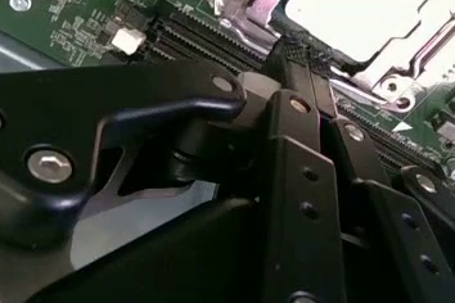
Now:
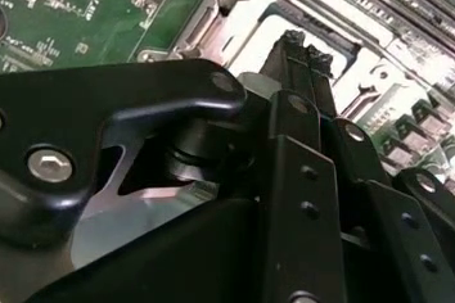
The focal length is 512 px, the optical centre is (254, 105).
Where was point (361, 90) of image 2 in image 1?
[452, 15]
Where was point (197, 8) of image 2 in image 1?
out of view
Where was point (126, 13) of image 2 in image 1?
out of view
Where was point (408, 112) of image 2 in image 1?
out of view
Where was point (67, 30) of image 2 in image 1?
out of view
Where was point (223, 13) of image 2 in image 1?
out of view
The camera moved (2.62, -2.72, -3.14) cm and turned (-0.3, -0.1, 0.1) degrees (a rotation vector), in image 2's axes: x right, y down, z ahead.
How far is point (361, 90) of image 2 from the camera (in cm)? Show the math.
Match in image 1: (452, 15)
Lens distortion: small
Without the rotation = (452, 15) rotated by (0.3, 0.1, -0.1) degrees = (453, 12)
Shift in x = 453 - 361 = 92 px
Pixels from centre = 453 - 254 = 199 px
Depth = (focal length * move right - pixels from centre * move ahead) / shift = (512 * 2.62 - 199 * (-3.14)) / 92 = (1341.44 - (-624.86)) / 92 = 1966.3 / 92 = 21.4 cm
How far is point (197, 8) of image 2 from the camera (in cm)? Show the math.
Match in image 1: out of view, so can't triangulate
Depth by eye ≈ 19.5 cm
